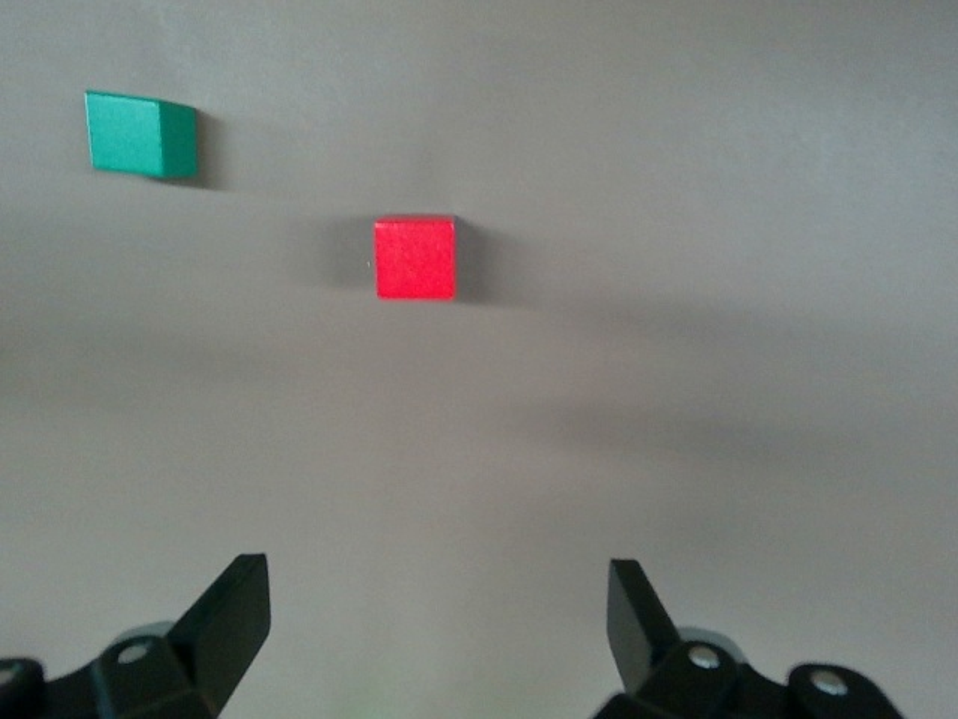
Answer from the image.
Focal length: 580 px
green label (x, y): Not in the image.
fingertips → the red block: 24.4 cm.
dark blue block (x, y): No dark blue block in view.
